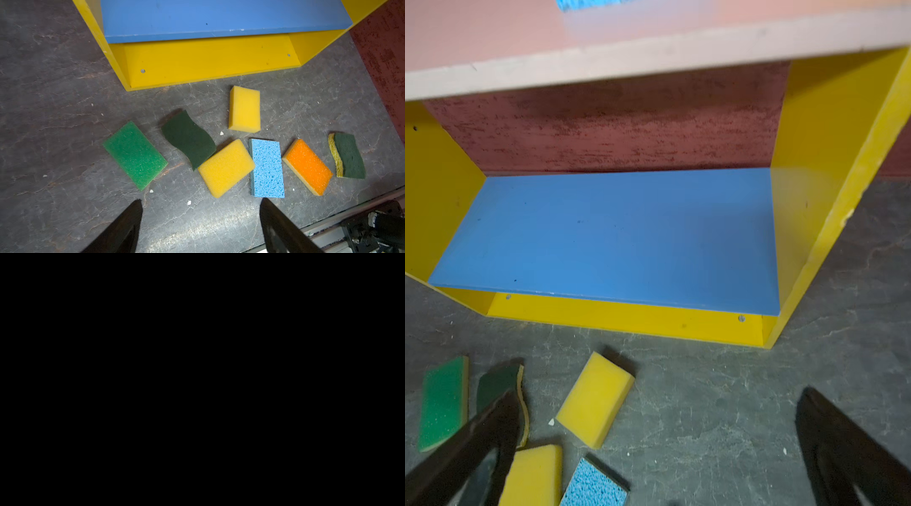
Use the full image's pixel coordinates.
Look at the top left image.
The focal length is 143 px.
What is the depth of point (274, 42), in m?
0.436
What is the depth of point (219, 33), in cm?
23.5
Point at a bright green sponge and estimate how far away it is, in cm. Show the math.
Pixel: (134, 154)
Edge pixels: (116, 132), (155, 177)
Size in the image = √((155 − 116)² + (177 − 132)²) = 60 px
True size ≈ 11.2 cm
Distance = focal length × true size ÷ size in the image = 143 × 11.2 ÷ 60 = 26.7 cm
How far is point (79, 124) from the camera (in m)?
0.288
